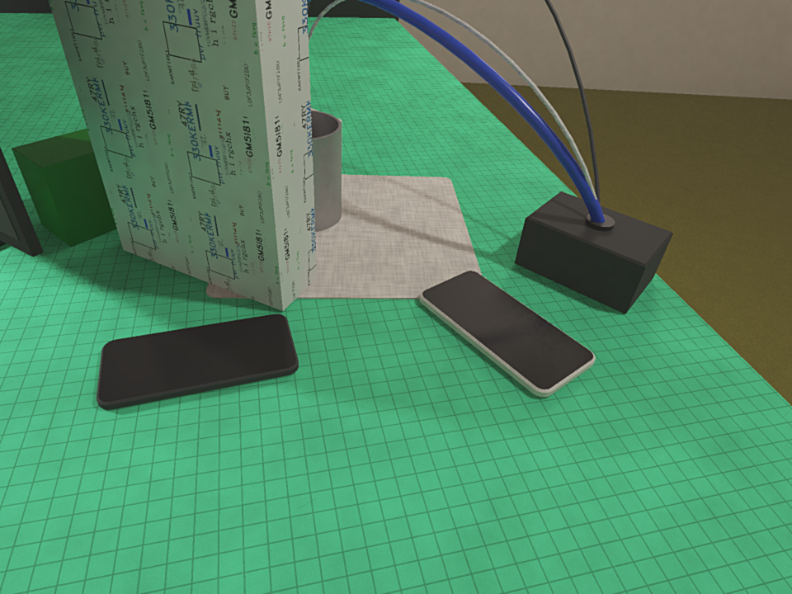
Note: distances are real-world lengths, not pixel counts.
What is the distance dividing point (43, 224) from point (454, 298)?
44.4 cm

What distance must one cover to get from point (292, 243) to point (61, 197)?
0.246 m

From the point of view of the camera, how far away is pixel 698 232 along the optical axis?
237.8cm

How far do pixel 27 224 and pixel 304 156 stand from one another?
8.01 inches

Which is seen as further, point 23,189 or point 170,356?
point 23,189

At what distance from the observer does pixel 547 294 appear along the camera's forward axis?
542 millimetres

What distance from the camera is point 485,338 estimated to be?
1.545ft

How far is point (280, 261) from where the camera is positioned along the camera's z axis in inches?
18.20

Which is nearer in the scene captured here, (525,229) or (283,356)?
(283,356)

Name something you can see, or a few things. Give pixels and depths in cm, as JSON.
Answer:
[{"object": "block", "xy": [66, 186], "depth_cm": 52.6}]

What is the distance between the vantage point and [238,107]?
1.276 feet

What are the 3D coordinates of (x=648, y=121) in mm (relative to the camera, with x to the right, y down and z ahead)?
(1605, -1117, 3451)

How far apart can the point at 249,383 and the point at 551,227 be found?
0.319 metres

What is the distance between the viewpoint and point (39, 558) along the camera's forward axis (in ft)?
1.029

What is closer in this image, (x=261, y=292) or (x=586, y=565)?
(x=586, y=565)

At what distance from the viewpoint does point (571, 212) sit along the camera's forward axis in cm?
55.7

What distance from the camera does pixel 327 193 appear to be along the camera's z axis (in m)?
0.584

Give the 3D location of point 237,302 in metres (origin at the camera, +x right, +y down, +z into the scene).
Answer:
(-0.148, 0.005, 0.504)
